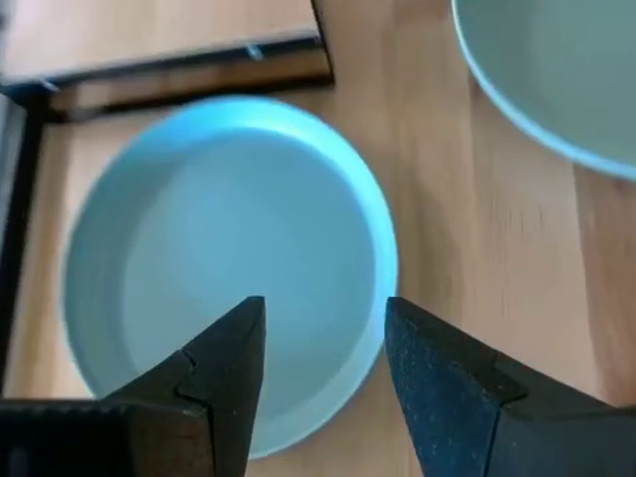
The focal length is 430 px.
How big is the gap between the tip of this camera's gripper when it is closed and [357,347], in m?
0.112

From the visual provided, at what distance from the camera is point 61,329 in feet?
0.830

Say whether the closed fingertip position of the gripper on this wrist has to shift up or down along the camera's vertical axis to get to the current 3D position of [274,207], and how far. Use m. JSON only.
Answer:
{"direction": "up", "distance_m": 0.038}

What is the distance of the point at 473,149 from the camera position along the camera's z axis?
0.226 meters

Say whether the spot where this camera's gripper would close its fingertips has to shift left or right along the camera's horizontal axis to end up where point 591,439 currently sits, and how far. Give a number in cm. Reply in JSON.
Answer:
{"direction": "right", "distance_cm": 2.5}

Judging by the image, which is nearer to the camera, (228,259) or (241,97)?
(228,259)

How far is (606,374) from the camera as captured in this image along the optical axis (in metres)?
0.192

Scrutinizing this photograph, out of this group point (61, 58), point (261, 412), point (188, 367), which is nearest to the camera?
point (188, 367)

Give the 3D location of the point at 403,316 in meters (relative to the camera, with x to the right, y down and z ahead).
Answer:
(0.018, 0.017, 0.094)

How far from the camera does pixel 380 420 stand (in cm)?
20.6

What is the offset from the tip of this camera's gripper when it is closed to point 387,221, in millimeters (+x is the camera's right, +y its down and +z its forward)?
(30, -28, 102)

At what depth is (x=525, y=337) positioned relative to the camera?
20.2 cm

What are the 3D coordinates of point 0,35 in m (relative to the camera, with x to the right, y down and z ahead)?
(-0.197, -0.127, 0.253)

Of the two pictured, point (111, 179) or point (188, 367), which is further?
point (111, 179)

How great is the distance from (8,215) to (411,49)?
271 millimetres

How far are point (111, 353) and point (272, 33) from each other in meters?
0.192

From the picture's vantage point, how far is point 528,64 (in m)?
0.220

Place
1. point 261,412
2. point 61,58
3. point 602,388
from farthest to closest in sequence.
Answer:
point 61,58
point 261,412
point 602,388

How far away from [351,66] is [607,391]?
8.09 inches

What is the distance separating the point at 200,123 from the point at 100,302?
12.0cm

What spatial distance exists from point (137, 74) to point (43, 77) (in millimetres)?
59

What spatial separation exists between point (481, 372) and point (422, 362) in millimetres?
17

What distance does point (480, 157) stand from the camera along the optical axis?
22.4cm

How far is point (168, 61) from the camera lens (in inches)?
8.95

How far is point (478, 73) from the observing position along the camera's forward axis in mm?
199

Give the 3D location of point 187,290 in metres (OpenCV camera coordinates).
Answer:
(-0.075, 0.030, 0.242)

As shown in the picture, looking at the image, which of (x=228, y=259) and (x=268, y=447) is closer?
(x=268, y=447)
